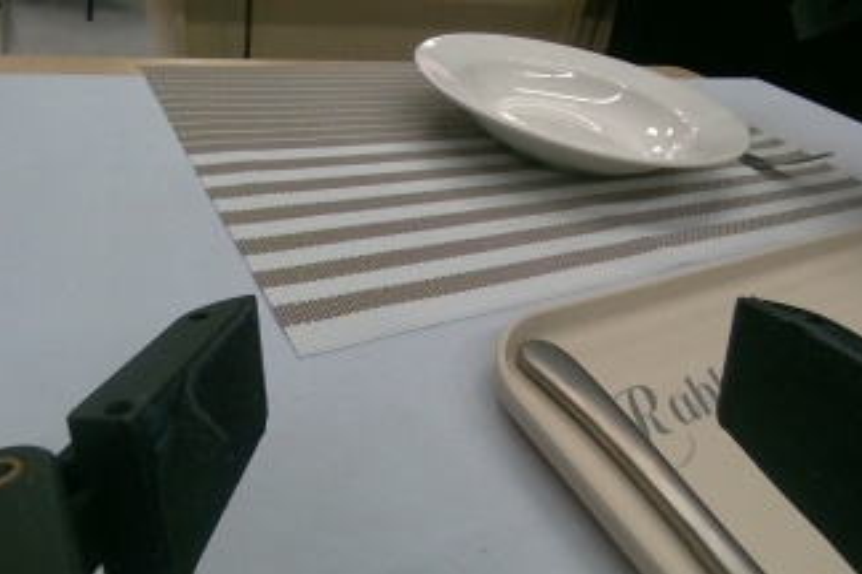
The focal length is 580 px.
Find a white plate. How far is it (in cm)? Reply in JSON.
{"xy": [597, 115], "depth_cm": 41.6}
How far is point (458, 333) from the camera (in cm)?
21.2
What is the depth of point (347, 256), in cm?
23.8
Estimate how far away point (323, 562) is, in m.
0.138
